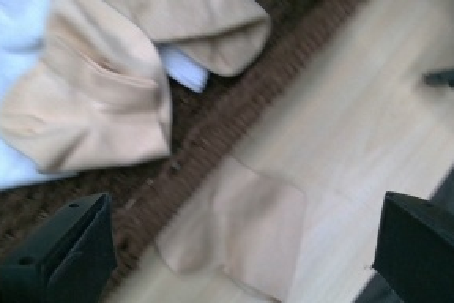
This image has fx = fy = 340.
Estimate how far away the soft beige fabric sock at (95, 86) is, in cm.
20.2
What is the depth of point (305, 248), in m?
0.271
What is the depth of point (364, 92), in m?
0.278
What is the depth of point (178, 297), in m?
0.253
